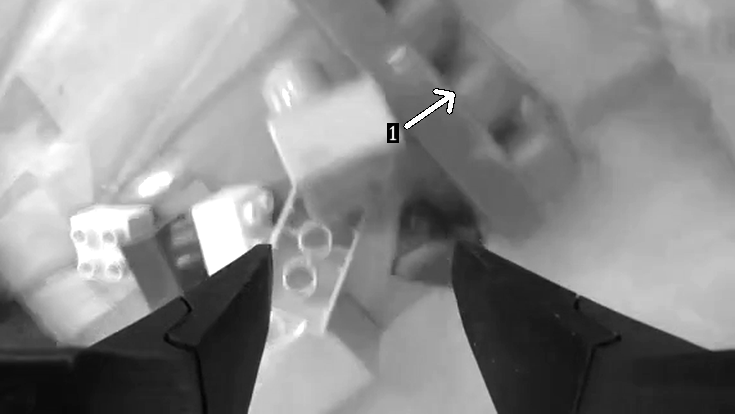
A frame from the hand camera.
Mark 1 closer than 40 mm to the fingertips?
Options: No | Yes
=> No
